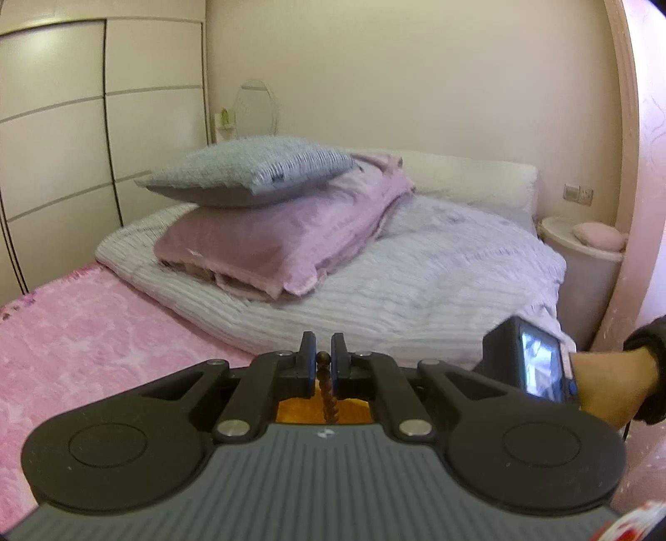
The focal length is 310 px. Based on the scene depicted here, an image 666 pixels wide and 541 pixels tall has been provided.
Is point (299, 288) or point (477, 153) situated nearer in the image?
point (299, 288)

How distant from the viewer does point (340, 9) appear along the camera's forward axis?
1408 mm

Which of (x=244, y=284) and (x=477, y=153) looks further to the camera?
(x=477, y=153)

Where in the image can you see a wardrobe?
(63, 145)

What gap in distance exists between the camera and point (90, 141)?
59.07 inches

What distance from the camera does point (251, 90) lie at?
6.403 feet

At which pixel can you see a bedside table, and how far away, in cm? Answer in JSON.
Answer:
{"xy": [583, 258], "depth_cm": 85.5}

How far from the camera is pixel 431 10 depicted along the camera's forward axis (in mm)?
1167

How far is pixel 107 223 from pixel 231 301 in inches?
70.44

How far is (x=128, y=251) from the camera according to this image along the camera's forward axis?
34.05 inches

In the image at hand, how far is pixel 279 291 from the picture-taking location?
52.3 cm

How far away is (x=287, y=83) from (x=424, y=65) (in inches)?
35.55

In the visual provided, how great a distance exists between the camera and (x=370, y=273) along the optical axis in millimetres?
576

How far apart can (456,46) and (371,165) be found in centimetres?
99.6

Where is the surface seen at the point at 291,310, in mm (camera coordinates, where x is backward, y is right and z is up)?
(-521, -57, -79)

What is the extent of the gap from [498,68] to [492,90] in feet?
0.418

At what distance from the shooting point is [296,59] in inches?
66.48

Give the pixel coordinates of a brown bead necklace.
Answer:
(327, 395)

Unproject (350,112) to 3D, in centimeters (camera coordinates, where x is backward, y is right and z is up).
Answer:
(-165.0, 14.5, 87.3)

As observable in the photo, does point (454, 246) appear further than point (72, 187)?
No
